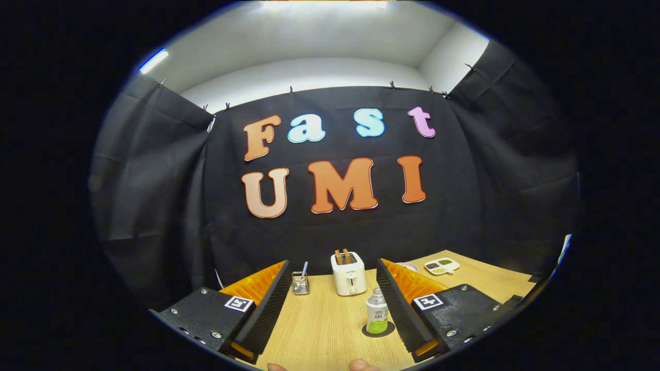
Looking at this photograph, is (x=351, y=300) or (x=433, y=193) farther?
(x=433, y=193)

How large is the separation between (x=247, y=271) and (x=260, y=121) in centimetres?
106.8

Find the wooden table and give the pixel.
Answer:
(319, 324)

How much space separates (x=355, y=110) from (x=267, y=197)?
811 millimetres

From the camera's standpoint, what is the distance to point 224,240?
31.16 inches

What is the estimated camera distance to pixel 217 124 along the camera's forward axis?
3.051 ft

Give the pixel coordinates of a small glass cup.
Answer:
(300, 283)

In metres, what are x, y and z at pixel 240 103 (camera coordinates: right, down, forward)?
(-0.774, -0.835, 1.049)

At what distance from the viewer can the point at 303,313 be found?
16.17 inches

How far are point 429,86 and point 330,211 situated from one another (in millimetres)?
1706

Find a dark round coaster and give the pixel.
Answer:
[368, 331]

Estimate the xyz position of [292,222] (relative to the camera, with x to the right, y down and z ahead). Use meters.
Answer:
(-0.213, 0.175, 0.826)

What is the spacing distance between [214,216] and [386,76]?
1872mm

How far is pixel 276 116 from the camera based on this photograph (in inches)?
37.40

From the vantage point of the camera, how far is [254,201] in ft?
2.77

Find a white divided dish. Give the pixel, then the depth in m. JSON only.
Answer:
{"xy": [442, 266], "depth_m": 0.587}

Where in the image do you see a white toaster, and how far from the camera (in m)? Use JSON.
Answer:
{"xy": [348, 273], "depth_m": 0.514}

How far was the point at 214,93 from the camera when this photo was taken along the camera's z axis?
1087 mm

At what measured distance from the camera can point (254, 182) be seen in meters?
0.86

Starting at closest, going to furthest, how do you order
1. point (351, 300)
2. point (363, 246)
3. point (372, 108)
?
1. point (351, 300)
2. point (363, 246)
3. point (372, 108)

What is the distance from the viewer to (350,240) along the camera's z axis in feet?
2.67
